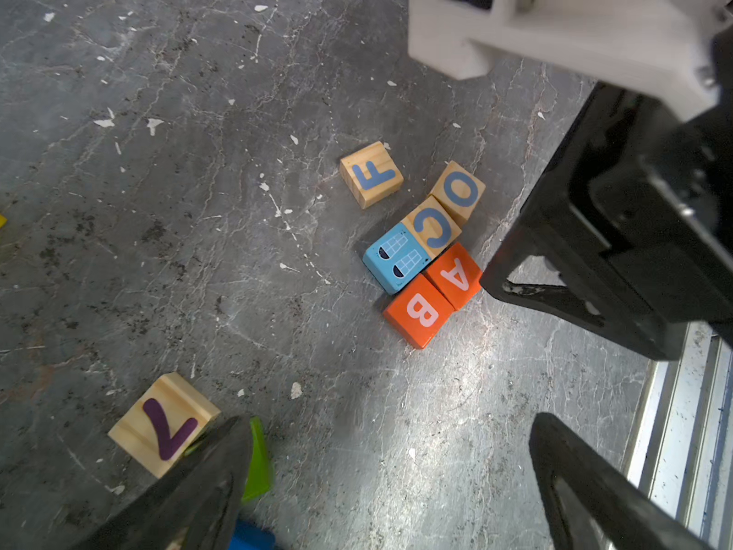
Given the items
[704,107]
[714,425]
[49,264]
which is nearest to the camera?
[704,107]

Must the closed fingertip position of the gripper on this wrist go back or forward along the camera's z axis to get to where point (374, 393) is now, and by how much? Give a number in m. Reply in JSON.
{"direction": "forward", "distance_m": 0.079}

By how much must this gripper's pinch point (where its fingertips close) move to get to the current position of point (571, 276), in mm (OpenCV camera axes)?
(59, -46, -2)

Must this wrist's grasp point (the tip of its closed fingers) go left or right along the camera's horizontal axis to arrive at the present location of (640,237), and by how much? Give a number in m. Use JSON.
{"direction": "right", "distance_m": 0.057}

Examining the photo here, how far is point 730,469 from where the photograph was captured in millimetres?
192

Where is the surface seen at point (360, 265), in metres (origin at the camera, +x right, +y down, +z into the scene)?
(-0.003, -0.006, 0.190)

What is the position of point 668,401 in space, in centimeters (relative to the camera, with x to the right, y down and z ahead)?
(20.8, 8.2, 19.8)

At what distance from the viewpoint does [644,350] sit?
9.8 centimetres

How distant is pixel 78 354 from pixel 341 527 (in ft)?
0.495

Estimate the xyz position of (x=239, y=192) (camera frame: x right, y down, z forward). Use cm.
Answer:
(-7.5, -4.6, 18.9)

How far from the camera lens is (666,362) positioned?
0.669 ft

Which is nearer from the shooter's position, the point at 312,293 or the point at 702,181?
the point at 702,181

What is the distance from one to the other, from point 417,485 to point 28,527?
0.172 m

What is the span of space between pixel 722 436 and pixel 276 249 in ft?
1.059

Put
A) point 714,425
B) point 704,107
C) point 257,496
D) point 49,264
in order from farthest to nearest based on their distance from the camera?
point 714,425
point 49,264
point 257,496
point 704,107

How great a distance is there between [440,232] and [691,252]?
0.129 metres

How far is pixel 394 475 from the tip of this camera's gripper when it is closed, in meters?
0.090

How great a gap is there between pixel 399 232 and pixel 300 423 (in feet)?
0.365

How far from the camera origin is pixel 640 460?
18.7 centimetres

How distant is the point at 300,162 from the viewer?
0.654 feet

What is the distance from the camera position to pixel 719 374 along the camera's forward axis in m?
0.207

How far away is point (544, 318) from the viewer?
0.200 m

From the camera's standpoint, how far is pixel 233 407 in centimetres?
16.6

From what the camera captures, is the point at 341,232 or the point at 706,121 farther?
the point at 341,232

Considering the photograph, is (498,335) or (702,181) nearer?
(702,181)

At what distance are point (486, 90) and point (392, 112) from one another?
0.277 feet

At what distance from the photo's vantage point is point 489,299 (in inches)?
7.75
